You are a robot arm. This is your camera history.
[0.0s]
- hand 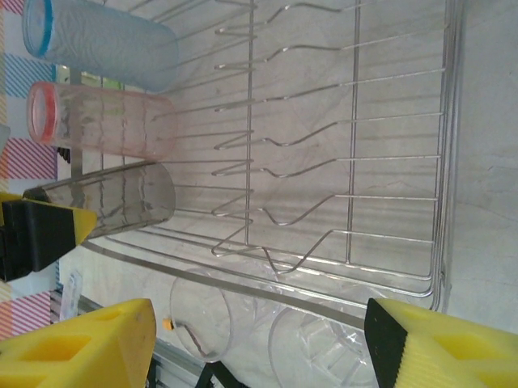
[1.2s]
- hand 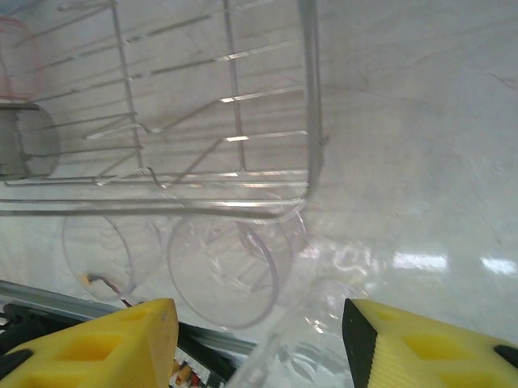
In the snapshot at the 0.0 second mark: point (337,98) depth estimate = 291 mm
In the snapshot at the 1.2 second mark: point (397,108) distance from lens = 218 mm
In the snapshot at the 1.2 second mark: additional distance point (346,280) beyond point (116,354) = 202 mm
